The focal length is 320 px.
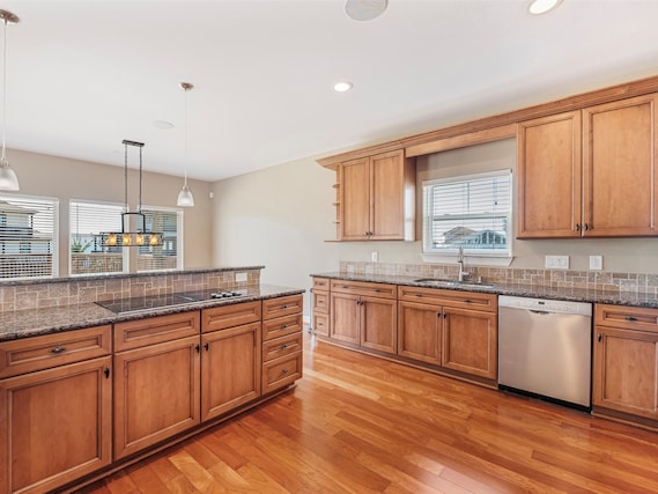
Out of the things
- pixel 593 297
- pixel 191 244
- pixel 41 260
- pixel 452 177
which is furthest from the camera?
pixel 191 244

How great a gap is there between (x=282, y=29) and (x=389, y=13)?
682mm

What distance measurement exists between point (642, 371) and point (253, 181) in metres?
5.63

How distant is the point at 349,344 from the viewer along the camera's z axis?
13.2 feet

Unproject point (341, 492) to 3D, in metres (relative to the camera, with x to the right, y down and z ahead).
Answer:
(0.07, 1.32, 1.75)

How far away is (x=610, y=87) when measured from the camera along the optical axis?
8.50 feet

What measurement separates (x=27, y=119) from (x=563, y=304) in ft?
18.5

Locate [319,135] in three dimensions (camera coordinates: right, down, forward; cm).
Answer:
(-13, -147, 430)

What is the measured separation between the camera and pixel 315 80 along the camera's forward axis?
2802mm

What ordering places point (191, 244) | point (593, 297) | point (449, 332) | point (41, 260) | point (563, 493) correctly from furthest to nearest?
point (191, 244), point (41, 260), point (449, 332), point (593, 297), point (563, 493)

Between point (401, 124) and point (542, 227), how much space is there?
1894 millimetres

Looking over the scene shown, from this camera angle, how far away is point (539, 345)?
9.06 feet

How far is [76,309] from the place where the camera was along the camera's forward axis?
77.6 inches

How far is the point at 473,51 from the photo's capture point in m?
2.41

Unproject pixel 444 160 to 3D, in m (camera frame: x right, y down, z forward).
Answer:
(1.34, -1.01, 3.85)

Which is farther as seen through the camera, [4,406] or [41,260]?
[41,260]

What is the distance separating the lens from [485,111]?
11.5ft

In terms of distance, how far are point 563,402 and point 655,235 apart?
4.74ft

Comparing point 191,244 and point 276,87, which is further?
point 191,244

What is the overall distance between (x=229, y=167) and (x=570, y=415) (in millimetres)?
5662

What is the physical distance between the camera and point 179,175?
6457mm

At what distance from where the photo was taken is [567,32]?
223 cm

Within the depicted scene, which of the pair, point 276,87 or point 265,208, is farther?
point 265,208
